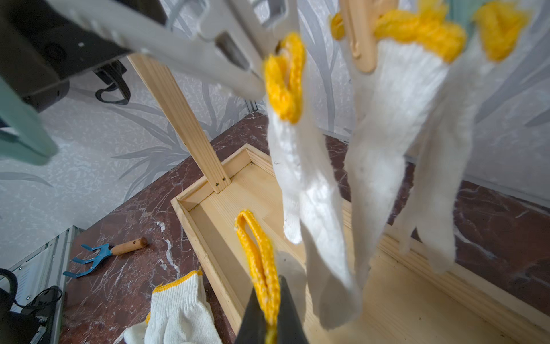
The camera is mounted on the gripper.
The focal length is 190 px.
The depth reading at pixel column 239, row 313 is 26 centimetres.
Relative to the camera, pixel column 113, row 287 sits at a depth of 41 centimetres.
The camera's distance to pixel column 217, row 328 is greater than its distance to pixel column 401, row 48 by 22 centimetres.
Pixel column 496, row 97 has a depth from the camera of 28 centimetres.
